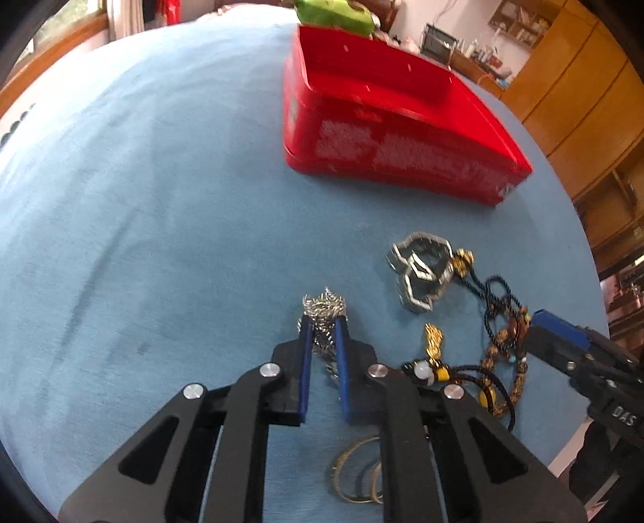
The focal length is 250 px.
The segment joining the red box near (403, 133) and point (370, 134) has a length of 2.2 centimeters.
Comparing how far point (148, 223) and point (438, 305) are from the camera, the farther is point (438, 305).
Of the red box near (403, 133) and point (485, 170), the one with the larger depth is point (485, 170).
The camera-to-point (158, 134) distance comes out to 16.2 centimeters.
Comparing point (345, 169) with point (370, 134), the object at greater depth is point (345, 169).
